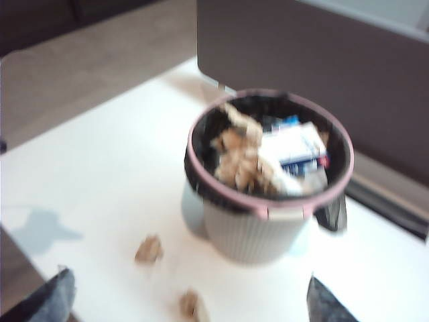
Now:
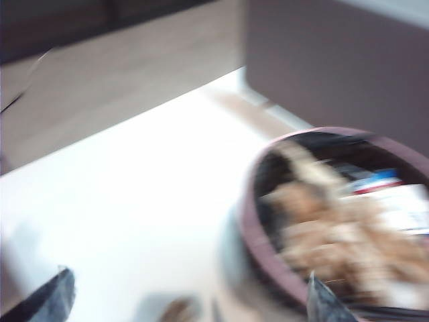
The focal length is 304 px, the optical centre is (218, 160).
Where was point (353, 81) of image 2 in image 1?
[280, 58]
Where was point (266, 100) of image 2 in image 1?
[217, 82]
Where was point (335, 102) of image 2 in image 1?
[270, 77]
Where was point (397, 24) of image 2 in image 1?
[304, 10]
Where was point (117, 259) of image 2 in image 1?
[100, 217]
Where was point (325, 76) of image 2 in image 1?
[259, 56]
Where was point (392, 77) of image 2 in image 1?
[307, 52]
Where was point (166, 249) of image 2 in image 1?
[140, 205]
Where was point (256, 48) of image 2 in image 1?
[203, 37]
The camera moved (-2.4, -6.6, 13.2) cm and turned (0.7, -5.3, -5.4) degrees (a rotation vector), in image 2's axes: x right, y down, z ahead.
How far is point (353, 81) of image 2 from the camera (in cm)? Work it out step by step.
Same point in image 1: (280, 58)
Lens distortion: small
Corrected for the turn = (280, 58) rotated by (-0.7, 5.3, 5.4) degrees = (319, 67)
Disparity in x = 319 - 353 = -34 px
Pixels from centre = 319 - 218 = 101 px
Depth = (focal length × move right - pixels from centre × move ahead) / disparity = (304 × (-2.4) - 101 × 13.2) / (-34) = (-729.6 - 1333.2) / (-34) = -2062.8 / (-34) = 60.7 cm
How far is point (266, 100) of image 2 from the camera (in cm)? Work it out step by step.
Same point in image 1: (217, 82)
Lens distortion: small
Corrected for the turn = (217, 82) rotated by (-0.7, 5.3, 5.4) degrees = (252, 87)
Disparity in x = 252 - 266 = -14 px
Pixels from centre = 252 - 218 = 34 px
Depth = (focal length × move right - pixels from centre × move ahead) / disparity = (304 × (-2.4) - 34 × 13.2) / (-14) = (-729.6 - 448.8) / (-14) = -1178.4 / (-14) = 84.2 cm
